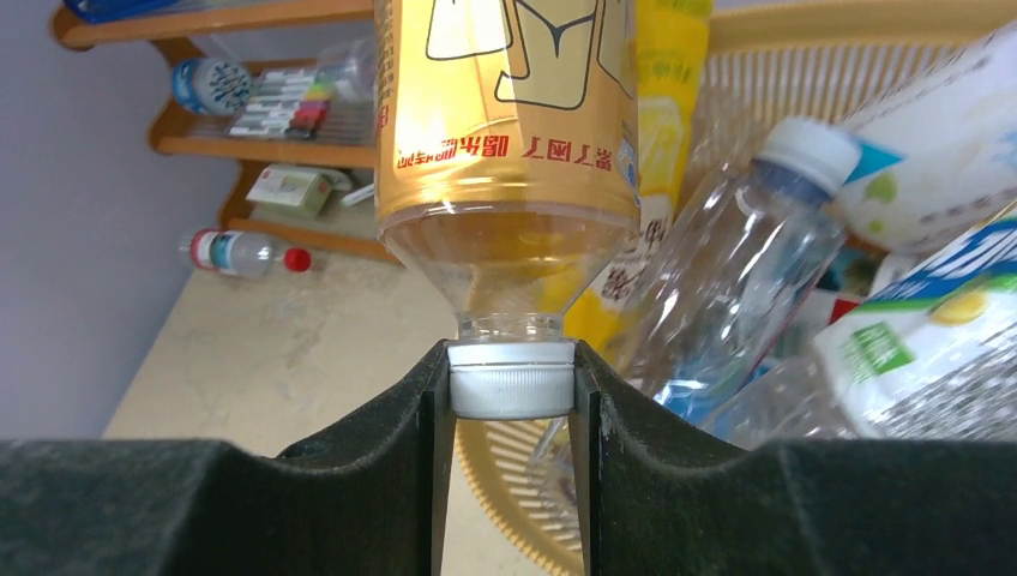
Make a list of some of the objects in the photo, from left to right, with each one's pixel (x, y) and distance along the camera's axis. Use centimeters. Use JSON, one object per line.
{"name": "bottle with red cap", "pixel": [251, 255], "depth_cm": 69.3}
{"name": "marker pen", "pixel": [281, 90], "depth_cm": 59.4}
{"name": "small white box", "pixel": [299, 191], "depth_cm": 69.3}
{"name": "clear plastic bottle", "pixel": [349, 66], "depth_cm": 49.7}
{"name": "wooden shelf", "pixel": [351, 231], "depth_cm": 69.2}
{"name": "yellow plastic packet", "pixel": [672, 36], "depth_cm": 18.8}
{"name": "clear plastic bottle", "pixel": [745, 252], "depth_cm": 19.5}
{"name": "yellow plastic basket", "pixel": [820, 59], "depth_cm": 23.5}
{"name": "green and white package", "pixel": [933, 353], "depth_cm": 11.8}
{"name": "green and white package", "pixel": [939, 156], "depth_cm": 16.7}

